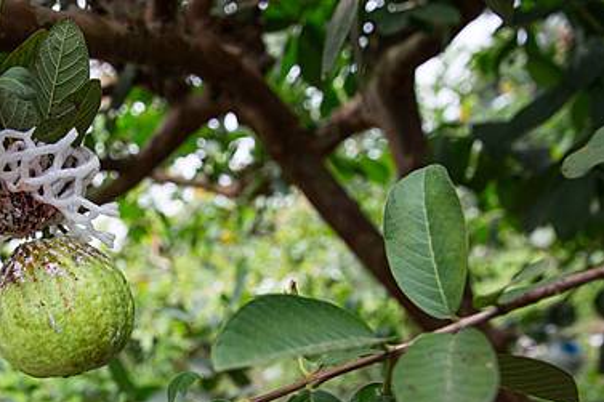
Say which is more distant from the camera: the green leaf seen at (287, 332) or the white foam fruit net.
The white foam fruit net is farther.
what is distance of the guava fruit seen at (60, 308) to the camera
Around 0.650 meters.
